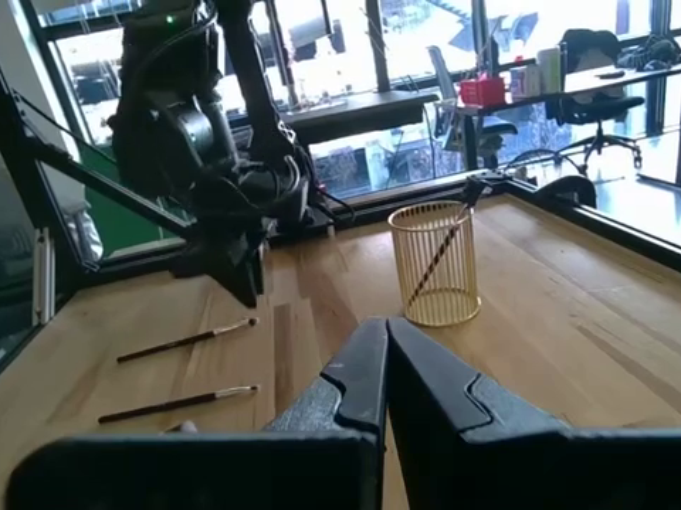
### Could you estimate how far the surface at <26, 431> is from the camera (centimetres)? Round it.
Close to 41 cm.

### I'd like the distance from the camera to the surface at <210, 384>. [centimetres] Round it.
Approximately 42 cm.

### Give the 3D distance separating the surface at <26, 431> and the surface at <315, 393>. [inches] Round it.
About 18 in.

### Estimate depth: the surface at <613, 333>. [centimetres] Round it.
The camera is 38 cm from the surface at <613, 333>.

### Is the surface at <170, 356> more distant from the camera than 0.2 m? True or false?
true

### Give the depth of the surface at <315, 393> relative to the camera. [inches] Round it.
Looks like 3 in.

